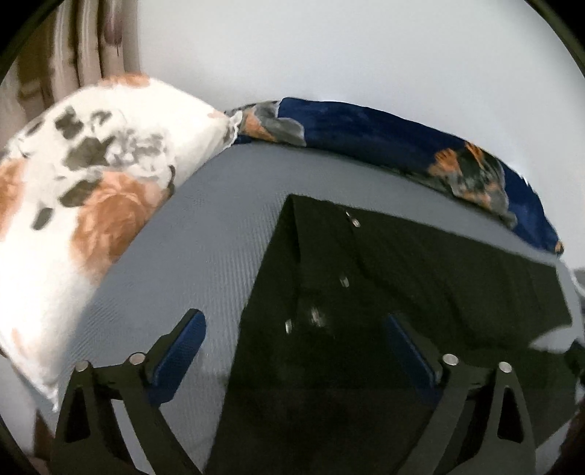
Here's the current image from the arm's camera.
Point (175,207) to the grey bed @ (204,238), how far (cm)? Return JSON.
=> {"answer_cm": 8.7}
Point (399,422) to point (325,95), how far (cm)? Return JSON.
=> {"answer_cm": 58.4}
Point (154,194) to point (254,119), how far (cm)? Return JSON.
=> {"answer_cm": 26.9}
Point (359,387) to point (411,226), how far (cm)? Return JSON.
=> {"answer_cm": 24.7}
Check whether the distance from the camera to point (254,119) is below 110 cm. Return JSON.
=> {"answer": true}
